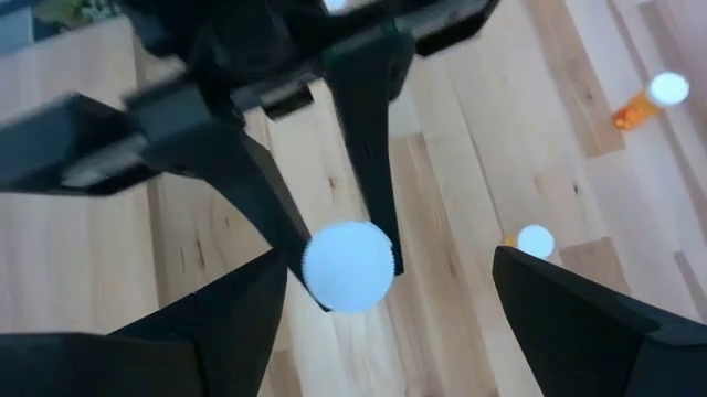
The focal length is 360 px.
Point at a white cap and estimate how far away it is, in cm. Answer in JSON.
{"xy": [347, 260], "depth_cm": 10.4}
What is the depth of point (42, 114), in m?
0.105
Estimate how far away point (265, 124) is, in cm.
39.2
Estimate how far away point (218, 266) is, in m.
0.370
